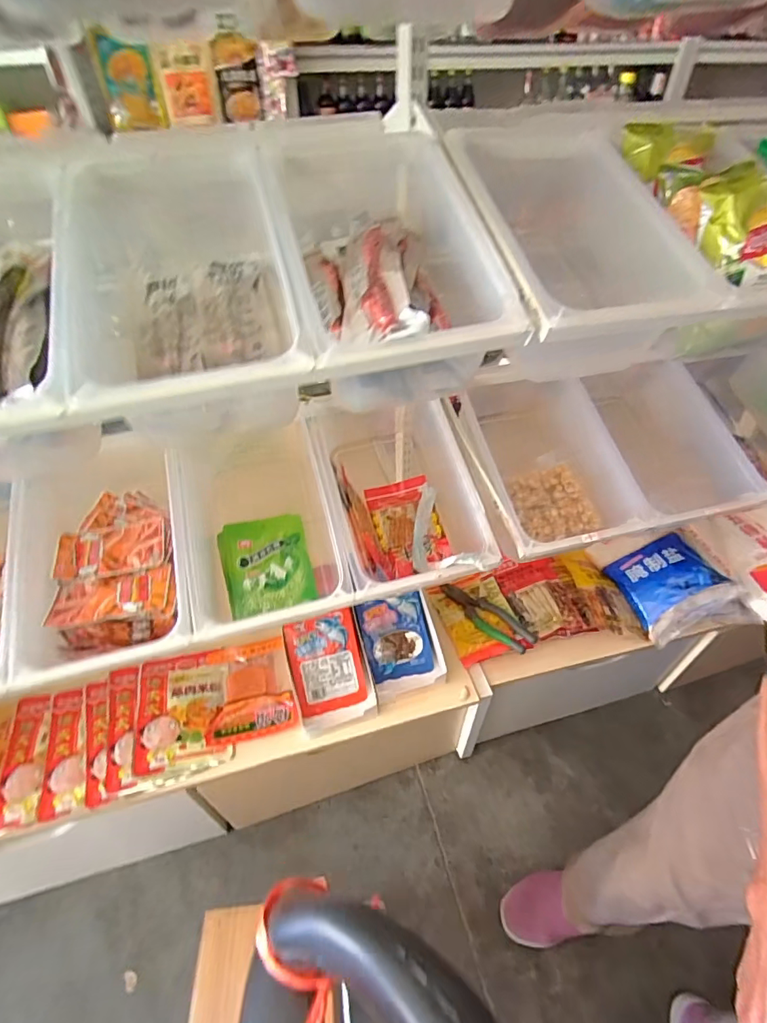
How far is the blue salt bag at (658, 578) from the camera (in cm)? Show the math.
Edges: (644, 630), (723, 575)
True size across the line of sight ≈ 18.6 cm
Size in pixels = √((723 − 644)² + (630 − 575)²) = 96 px
Focal length ≈ 470 px
Distance = focal length × true size / size in pixels = 470 × 18.6 / 96 = 91.1 cm
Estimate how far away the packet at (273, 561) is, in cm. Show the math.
Edges: (258, 519), (277, 610)
True size across the line of sight ≈ 13.9 cm
Size in pixels = √((277 − 258)² + (610 − 519)²) = 93 px
Distance = focal length × true size / size in pixels = 470 × 13.9 / 93 = 70.2 cm
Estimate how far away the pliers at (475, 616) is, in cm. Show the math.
Edges: (441, 588), (533, 645)
True size across the line of sight ≈ 19.7 cm
Size in pixels = √((533 − 441)² + (645 − 588)²) = 108 px
Distance = focal length × true size / size in pixels = 470 × 19.7 / 108 = 85.7 cm
